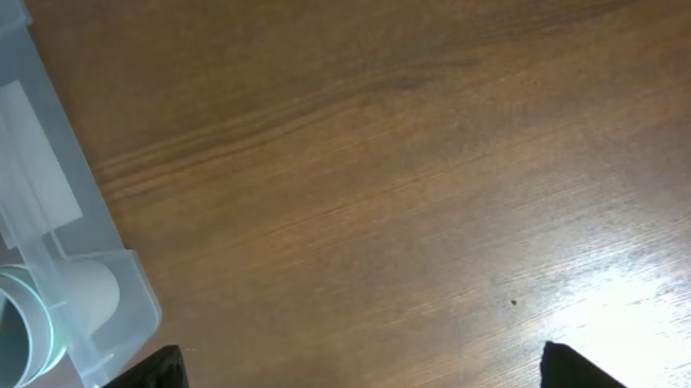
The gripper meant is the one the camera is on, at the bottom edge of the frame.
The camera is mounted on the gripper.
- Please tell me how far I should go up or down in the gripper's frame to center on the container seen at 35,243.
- 0.061 meters down.
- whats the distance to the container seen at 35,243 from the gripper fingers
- 0.249 meters.
